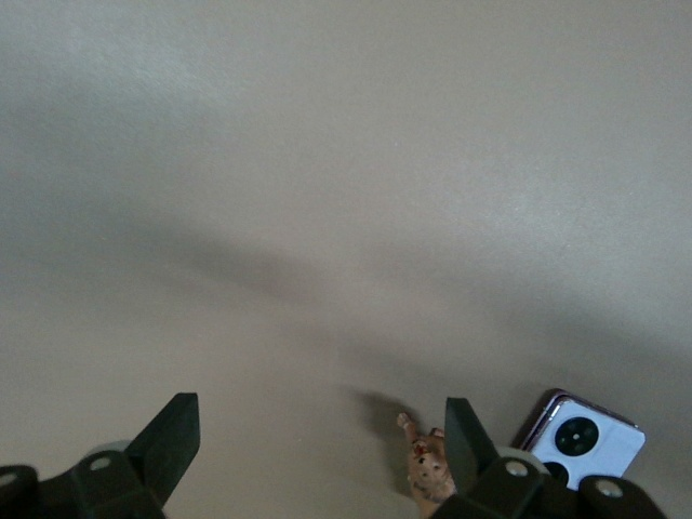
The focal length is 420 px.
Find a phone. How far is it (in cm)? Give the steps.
Position in the image: (577, 438)
Edges: (534, 411), (624, 470)
Size in pixels = sqrt((624 - 534)**2 + (470 - 411)**2) = 108 px
Physical size ~ 8.1 cm
Depth = focal length * physical size / size in pixels = 420 * 8.1 / 108 = 31.5 cm
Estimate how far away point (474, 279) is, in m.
0.278
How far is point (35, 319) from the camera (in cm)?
27.2
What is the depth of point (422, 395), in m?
0.294
